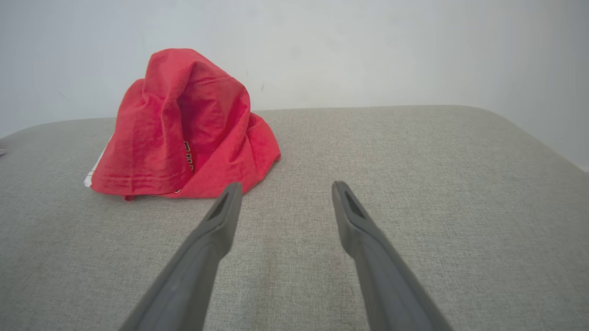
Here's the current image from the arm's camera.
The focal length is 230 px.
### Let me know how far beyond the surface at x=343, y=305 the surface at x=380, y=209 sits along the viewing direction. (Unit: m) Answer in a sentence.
The surface at x=380, y=209 is more remote from the camera than the surface at x=343, y=305 by 0.056 metres.

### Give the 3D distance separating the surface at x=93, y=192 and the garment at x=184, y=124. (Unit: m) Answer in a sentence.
From the surface at x=93, y=192 to the garment at x=184, y=124 it is 0.143 metres.

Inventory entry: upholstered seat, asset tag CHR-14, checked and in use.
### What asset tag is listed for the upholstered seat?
CHR-14

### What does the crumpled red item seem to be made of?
Fabric

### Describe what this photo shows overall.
A crumpled red cloth item sits toward the back left of a wide grey woven surface, with a plain pale wall behind it. Two dark gripper fingers reach in from the bottom, and the rest of the surface is mostly bare.

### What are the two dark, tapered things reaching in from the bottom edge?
Gripper fingers

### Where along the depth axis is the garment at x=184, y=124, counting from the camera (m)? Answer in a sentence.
Measured from the camera, the garment at x=184, y=124 is 0.217 metres away.

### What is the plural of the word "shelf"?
The plural of "shelf" is "shelves".

